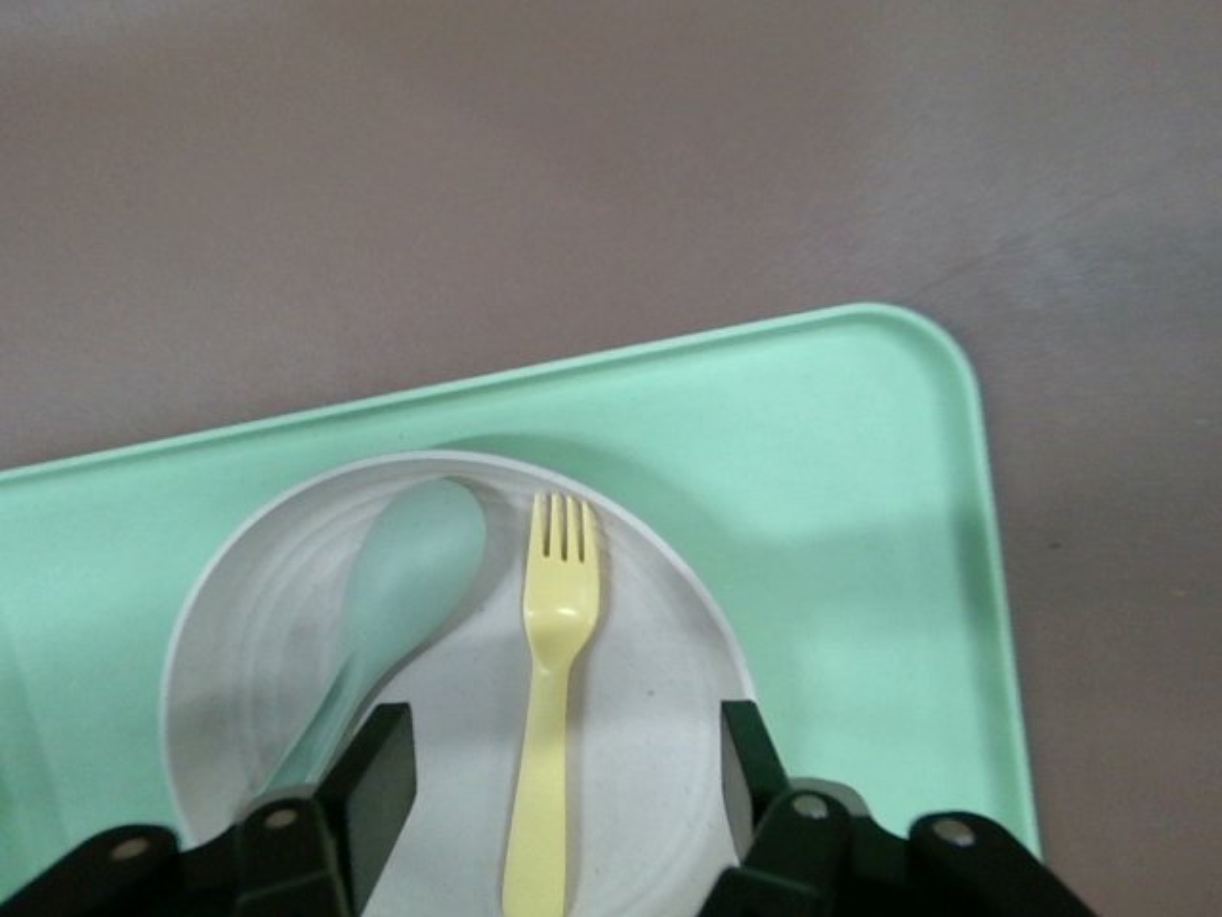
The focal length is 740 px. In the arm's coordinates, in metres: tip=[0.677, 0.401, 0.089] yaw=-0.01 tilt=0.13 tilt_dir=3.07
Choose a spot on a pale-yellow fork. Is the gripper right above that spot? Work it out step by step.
Pale-yellow fork: at (556, 669)
Going straight down, the gripper lands at: (613, 610)
Gap right in the picture: about -0.019 m
Gap up in the picture: about -0.018 m
Picture right, in the arm's axes = (cos(yaw), sin(yaw)) = (cos(-0.01), sin(-0.01)) = (1.000, -0.010)
Picture up, in the arm's axes = (-sin(yaw), cos(yaw)) = (0.010, 1.000)
Move = gap right * picture right + gap up * picture up = -0.019 * (1.000, -0.010) + (-0.018) * (0.010, 1.000) = (-0.019, -0.018) m
New position = tip + move = (0.677, 0.401) + (-0.019, -0.018) = (0.658, 0.383) m
Distance to move = sqrt((-0.019)^2 + (-0.018)^2) = 0.026 m
Lined up (within 0.02 m)? 0.026 >= 0.02, so no
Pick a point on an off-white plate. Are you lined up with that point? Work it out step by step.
Off-white plate: at (659, 736)
Going straight down, the gripper lands at: (613, 610)
Gap right in the picture: about 0.014 m
Gap up in the picture: about -0.045 m
Picture right, in the arm's axes = (cos(yaw), sin(yaw)) = (cos(-0.01), sin(-0.01)) = (1.000, -0.010)
Picture up, in the arm's axes = (-sin(yaw), cos(yaw)) = (0.010, 1.000)
Move = gap right * picture right + gap up * picture up = 0.014 * (1.000, -0.010) + (-0.045) * (0.010, 1.000) = (0.014, -0.045) m
New position = tip + move = (0.677, 0.401) + (0.014, -0.045) = (0.691, 0.356) m
Distance to move = sqrt(0.014^2 + (-0.045)^2) = 0.047 m
Lined up (within 0.02 m)? 0.047 >= 0.02, so no
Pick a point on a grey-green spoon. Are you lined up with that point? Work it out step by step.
Grey-green spoon: at (392, 593)
Going straight down, the gripper lands at: (613, 610)
Gap right in the picture: about -0.066 m
Gap up in the picture: about 0.012 m
Picture right, in the arm's axes = (cos(yaw), sin(yaw)) = (cos(-0.01), sin(-0.01)) = (1.000, -0.010)
Picture up, in the arm's axes = (-sin(yaw), cos(yaw)) = (0.010, 1.000)
Move = gap right * picture right + gap up * picture up = -0.066 * (1.000, -0.010) + 0.012 * (0.010, 1.000) = (-0.066, 0.013) m
New position = tip + move = (0.677, 0.401) + (-0.066, 0.013) = (0.611, 0.414) m
Distance to move = sqrt((-0.066)^2 + 0.013^2) = 0.067 m
Lined up (within 0.02 m)? 0.067 >= 0.02, so no
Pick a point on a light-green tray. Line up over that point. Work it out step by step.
Light-green tray: at (841, 497)
Going straight down, the gripper lands at: (613, 610)
Gap right in the picture: about 0.075 m
Gap up in the picture: about 0.038 m
Picture right, in the arm's axes = (cos(yaw), sin(yaw)) = (cos(-0.01), sin(-0.01)) = (1.000, -0.010)
Picture up, in the arm's axes = (-sin(yaw), cos(yaw)) = (0.010, 1.000)
Move = gap right * picture right + gap up * picture up = 0.075 * (1.000, -0.010) + 0.038 * (0.010, 1.000) = (0.075, 0.037) m
New position = tip + move = (0.677, 0.401) + (0.075, 0.037) = (0.752, 0.438) m
Distance to move = sqrt(0.075^2 + 0.037^2) = 0.084 m
Lined up before moving (within 0.02 m)? 0.084 >= 0.02, so no
